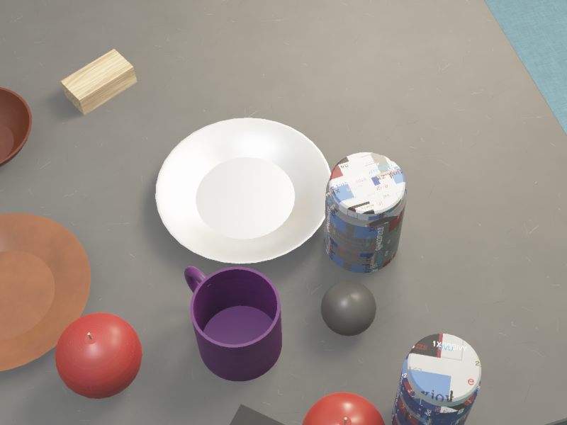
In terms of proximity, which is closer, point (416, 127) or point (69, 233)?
point (69, 233)

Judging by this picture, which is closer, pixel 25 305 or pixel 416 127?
pixel 25 305

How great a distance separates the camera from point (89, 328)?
2.747 ft

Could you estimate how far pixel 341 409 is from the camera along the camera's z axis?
79.2 cm

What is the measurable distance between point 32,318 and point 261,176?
0.985 ft

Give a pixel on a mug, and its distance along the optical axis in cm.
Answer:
[235,320], 91.8 cm

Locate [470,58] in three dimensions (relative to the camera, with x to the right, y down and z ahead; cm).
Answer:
(23.9, -19.7, 111.9)

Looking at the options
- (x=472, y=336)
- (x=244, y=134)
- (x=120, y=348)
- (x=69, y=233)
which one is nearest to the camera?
(x=120, y=348)

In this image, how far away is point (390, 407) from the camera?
86.7cm

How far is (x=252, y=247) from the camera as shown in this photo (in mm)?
960

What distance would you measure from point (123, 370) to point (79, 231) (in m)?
0.215

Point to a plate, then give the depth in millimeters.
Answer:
(243, 190), 1009 millimeters

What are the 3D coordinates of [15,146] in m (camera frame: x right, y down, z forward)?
(-0.320, -0.078, 1.046)

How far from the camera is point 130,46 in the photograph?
1.143m

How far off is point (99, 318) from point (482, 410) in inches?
15.19

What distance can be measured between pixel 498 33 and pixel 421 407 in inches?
23.00

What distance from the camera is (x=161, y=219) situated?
3.166 ft

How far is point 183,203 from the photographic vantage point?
994 millimetres

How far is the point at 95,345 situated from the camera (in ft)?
2.712
